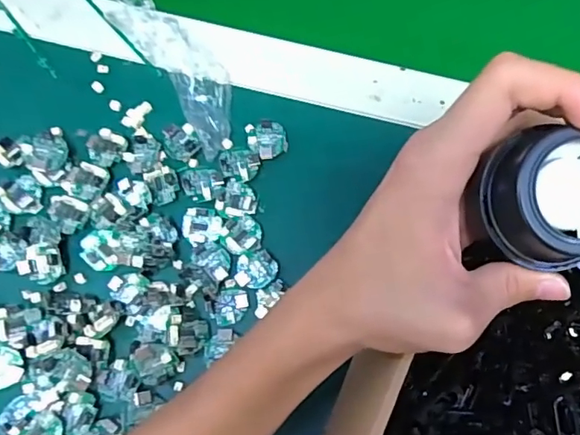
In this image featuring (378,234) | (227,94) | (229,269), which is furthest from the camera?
(227,94)

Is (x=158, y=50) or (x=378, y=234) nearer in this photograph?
(x=378, y=234)

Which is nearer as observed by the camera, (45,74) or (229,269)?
(229,269)

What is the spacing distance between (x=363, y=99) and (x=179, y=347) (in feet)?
0.639

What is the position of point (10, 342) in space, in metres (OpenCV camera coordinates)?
(-0.152, 0.070, 0.316)

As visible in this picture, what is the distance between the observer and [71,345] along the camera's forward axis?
0.310 meters

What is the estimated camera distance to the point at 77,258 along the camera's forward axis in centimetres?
33.6

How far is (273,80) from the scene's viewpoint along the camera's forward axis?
371 millimetres

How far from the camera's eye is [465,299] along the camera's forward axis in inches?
7.29

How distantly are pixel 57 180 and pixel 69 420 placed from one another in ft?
0.472

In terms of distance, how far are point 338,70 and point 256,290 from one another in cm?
16.3

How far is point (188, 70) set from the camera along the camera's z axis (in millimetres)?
361

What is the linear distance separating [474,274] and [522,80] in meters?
0.075

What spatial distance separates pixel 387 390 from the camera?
0.226m

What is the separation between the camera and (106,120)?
36.7cm

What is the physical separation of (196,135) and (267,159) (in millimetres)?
47

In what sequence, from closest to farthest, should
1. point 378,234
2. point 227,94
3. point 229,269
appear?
point 378,234, point 229,269, point 227,94

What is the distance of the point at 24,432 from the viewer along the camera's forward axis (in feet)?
0.969

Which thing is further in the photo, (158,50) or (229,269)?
(158,50)

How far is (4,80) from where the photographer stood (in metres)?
0.389

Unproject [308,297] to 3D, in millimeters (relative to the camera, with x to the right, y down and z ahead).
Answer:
(8, 34, 219)

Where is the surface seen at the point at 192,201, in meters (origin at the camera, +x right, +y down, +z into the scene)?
(-0.057, -0.009, 0.338)

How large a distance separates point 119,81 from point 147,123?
0.128 ft
